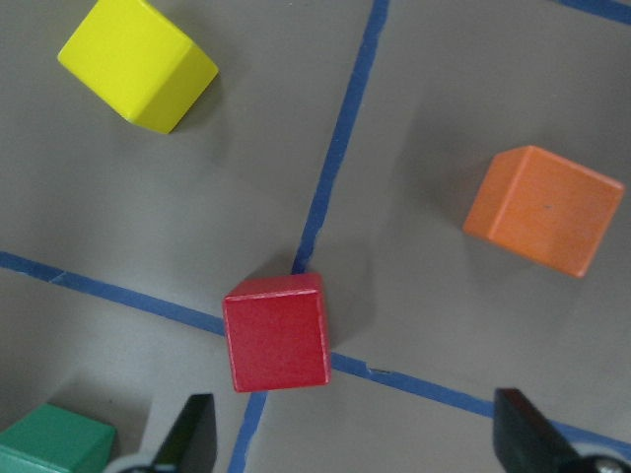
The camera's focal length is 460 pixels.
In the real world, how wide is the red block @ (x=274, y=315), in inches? 1.9
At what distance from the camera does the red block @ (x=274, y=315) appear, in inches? 8.8
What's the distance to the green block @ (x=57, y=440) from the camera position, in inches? 10.0
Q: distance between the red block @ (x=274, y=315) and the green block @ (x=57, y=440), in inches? 5.8
